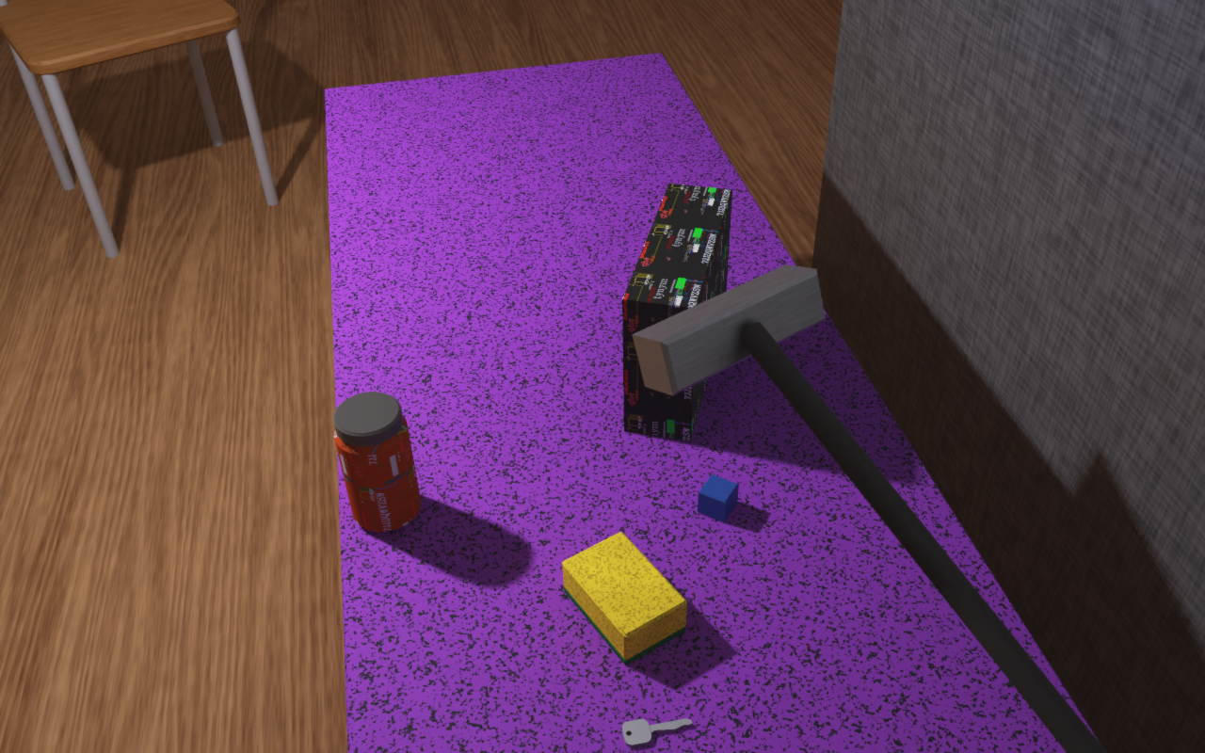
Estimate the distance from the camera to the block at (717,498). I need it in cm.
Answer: 94.4
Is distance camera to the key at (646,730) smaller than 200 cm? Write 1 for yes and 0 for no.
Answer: 1
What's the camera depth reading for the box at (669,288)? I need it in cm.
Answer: 96.4
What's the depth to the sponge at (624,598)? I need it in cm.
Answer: 84.8
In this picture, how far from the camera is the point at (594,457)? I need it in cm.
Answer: 102.5
